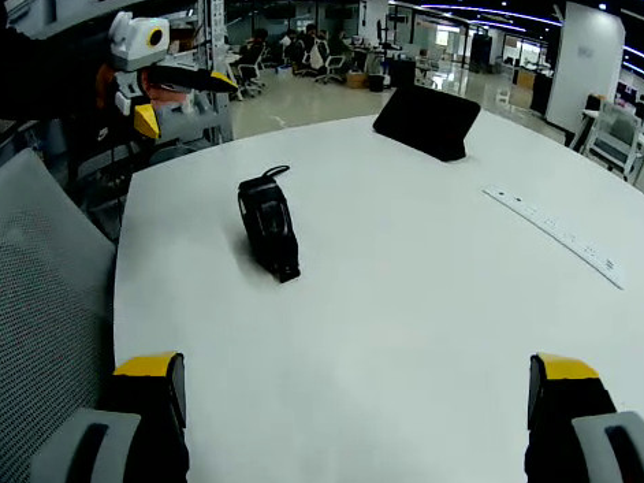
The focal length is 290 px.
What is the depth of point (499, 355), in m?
0.224
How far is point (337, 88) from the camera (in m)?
4.381
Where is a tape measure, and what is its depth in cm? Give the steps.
Position in the image: (270, 227)
Edges: (262, 175), (273, 275)
Size in the image = √((273 - 262)² + (275 - 175)²) = 101 px
Physical size ≈ 10.8 cm
Depth = focal length × physical size / size in the image = 290 × 10.8 / 101 = 31.0 cm
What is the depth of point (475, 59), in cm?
509.0
